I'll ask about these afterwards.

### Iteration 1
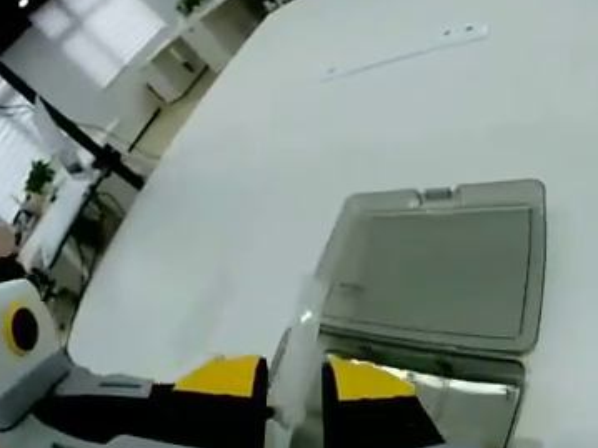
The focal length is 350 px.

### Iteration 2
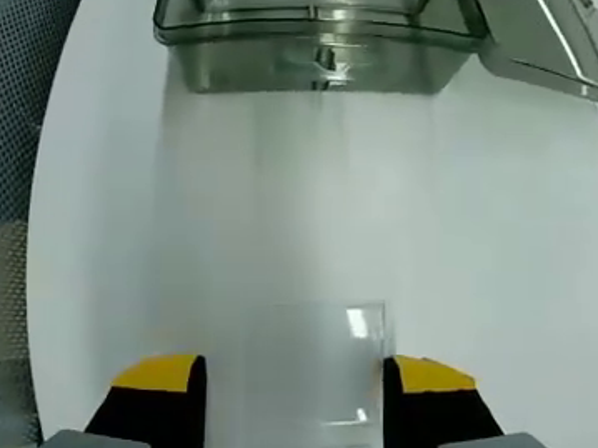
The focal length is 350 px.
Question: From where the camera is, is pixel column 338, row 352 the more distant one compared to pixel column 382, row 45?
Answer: Yep.

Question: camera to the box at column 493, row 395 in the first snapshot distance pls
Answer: 170 millimetres.

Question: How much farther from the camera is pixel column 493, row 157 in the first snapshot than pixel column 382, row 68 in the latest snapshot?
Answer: 142 millimetres.

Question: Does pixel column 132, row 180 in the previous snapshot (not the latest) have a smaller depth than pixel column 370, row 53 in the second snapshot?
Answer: Nope.

